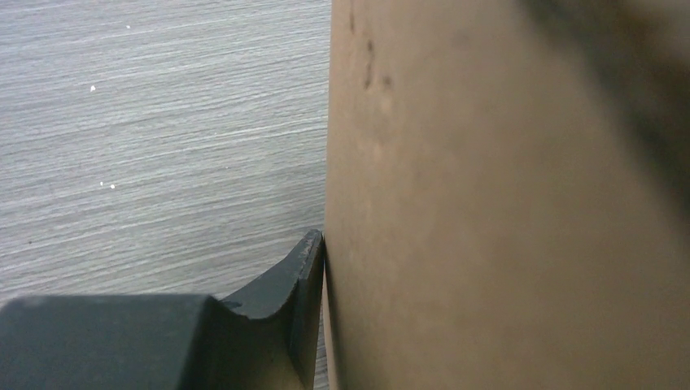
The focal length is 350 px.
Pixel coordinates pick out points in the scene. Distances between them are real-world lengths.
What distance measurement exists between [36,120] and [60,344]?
0.243 meters

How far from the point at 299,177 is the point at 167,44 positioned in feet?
0.443

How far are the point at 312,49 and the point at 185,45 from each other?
0.085 metres

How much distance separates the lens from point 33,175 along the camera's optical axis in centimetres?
19.4

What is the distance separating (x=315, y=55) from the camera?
0.794 feet

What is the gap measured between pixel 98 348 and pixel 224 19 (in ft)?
0.873

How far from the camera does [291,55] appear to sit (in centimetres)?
24.0

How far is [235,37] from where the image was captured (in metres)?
0.243

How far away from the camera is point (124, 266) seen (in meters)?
0.179

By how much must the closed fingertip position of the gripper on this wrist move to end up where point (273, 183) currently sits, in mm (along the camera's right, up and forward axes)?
(-38, 26, 54)

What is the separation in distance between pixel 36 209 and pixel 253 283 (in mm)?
173

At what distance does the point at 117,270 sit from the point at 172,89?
11.5 centimetres

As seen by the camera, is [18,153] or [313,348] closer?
[313,348]

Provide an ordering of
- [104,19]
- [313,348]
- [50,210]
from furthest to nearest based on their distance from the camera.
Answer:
[104,19]
[50,210]
[313,348]

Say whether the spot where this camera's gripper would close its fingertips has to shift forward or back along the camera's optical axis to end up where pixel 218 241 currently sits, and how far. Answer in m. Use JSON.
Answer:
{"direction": "forward", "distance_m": 0.039}

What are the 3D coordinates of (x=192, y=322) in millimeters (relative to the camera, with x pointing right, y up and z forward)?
(-14, -12, 33)

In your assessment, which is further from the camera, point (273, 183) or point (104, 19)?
point (104, 19)

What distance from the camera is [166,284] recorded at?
178 mm

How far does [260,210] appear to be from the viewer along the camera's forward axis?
0.645 feet

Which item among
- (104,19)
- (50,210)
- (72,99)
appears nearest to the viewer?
(50,210)

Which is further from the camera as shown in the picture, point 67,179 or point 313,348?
point 67,179

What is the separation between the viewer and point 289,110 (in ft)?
0.733

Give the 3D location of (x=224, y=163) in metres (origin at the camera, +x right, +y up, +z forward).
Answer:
(-0.071, 0.020, 0.206)

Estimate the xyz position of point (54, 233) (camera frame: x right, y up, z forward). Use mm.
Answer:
(-152, -19, 183)

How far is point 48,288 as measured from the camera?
0.565 ft

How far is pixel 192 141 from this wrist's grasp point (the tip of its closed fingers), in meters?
0.118

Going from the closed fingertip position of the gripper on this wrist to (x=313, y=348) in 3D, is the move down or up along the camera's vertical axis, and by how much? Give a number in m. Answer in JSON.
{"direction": "down", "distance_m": 0.028}
